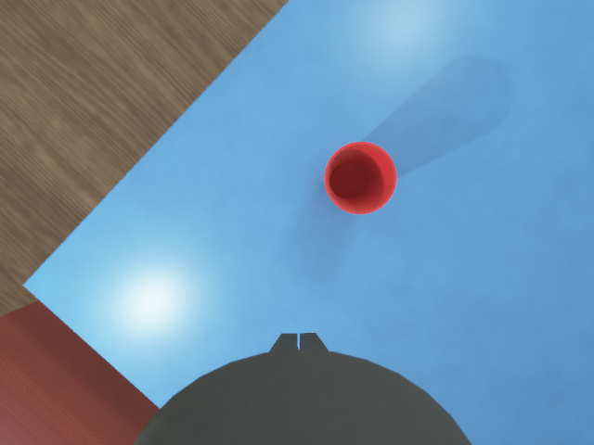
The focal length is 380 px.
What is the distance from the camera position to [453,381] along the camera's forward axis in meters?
0.531

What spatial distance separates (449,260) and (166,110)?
0.947 m

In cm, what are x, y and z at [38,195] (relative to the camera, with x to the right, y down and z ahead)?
(-79.4, -8.4, 115.3)

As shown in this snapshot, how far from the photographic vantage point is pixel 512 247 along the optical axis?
1.690 ft

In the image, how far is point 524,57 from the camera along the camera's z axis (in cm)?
49.4

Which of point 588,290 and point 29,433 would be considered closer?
point 29,433

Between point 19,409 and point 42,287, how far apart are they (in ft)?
0.510

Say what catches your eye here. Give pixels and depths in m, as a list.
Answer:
- cup (360, 177): 0.502 m

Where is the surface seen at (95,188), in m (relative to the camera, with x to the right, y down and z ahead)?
(-0.620, -0.104, 1.152)

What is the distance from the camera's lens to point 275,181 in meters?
0.506

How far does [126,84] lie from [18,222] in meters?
0.542

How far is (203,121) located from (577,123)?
0.499m

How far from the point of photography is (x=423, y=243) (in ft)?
1.687

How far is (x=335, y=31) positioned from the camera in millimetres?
490

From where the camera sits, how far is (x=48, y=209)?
115.6 cm

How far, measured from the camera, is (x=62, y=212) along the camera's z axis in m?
1.157

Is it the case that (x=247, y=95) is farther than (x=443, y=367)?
No
